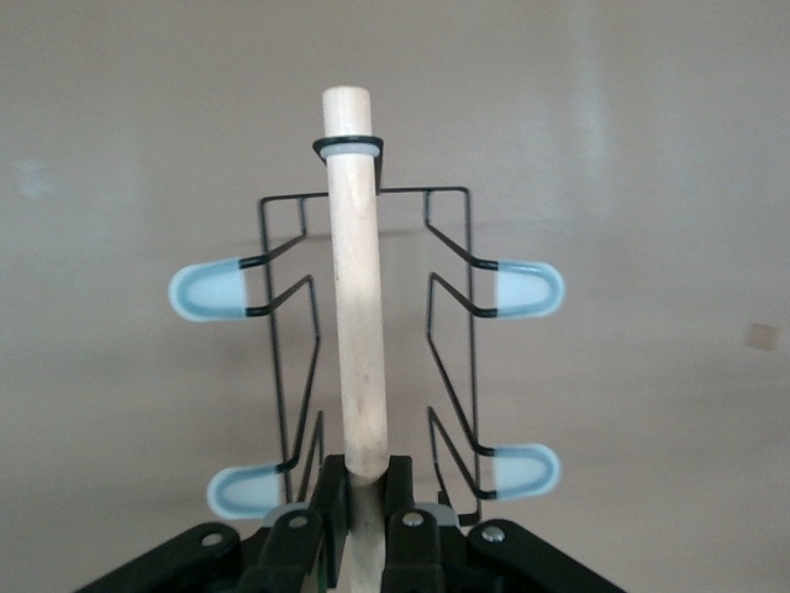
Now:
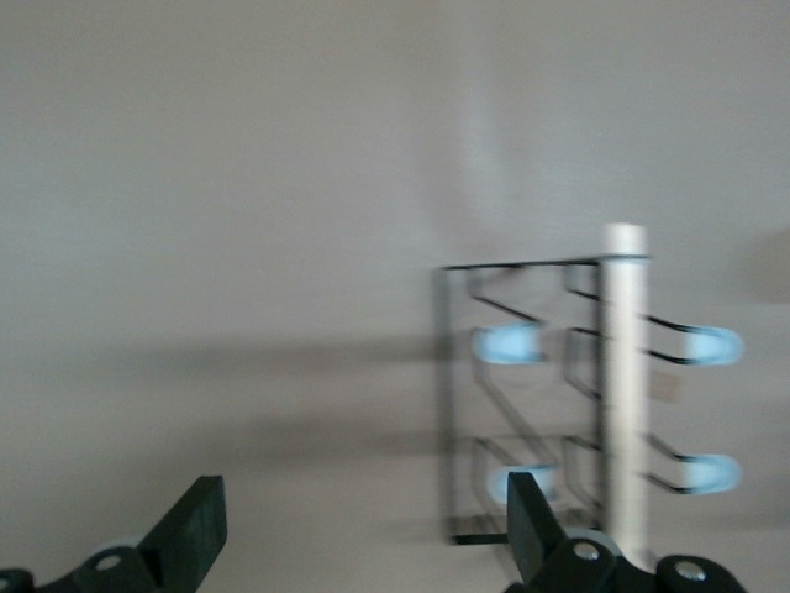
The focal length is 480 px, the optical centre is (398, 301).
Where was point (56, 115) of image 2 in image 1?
[244, 131]
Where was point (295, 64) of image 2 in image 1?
[448, 75]
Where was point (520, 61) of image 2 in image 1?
[640, 61]
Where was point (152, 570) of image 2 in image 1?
on the gripper
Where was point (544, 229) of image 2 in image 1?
[665, 206]
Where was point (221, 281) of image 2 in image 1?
[392, 266]
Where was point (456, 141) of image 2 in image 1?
[588, 134]
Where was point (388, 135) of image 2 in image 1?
[530, 132]
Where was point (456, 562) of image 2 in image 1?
[598, 493]
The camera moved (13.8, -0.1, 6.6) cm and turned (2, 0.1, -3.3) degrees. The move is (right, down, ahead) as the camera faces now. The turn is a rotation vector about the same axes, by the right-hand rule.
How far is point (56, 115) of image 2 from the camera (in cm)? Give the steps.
In image 1: (244, 131)
Lens distortion: small
Without the rotation = (244, 131) rotated by (-2, -0.1, 3.3) degrees = (254, 141)
Parallax in x = 254 - 56 = 198 px
Pixels from centre = 254 - 398 = -144 px
Depth = (focal length * move right - pixels from centre * move ahead) / parallax = (480 * 13.8 - (-144) * 6.6) / 198 = (6624 - (-950.4)) / 198 = 7574.4 / 198 = 38.3 cm
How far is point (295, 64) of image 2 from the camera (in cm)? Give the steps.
In image 1: (448, 75)
Lens distortion: small
Without the rotation = (448, 75) rotated by (-2, -0.1, 3.3) degrees = (459, 98)
Parallax in x = 459 - 295 = 164 px
Pixels from centre = 459 - 398 = 61 px
Depth = (focal length * move right - pixels from centre * move ahead) / parallax = (480 * 13.8 - 61 * 6.6) / 164 = (6624 - 402.6) / 164 = 6221.4 / 164 = 37.9 cm
